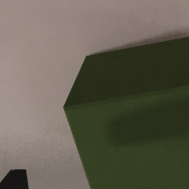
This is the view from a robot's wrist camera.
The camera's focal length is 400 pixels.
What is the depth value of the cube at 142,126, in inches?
4.7 inches
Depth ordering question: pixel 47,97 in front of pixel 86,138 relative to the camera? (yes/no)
no
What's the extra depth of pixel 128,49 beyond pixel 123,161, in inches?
0.9 inches
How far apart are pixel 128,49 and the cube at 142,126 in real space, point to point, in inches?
1.6 inches
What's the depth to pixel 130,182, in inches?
5.1 inches
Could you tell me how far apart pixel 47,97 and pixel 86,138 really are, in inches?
1.9 inches
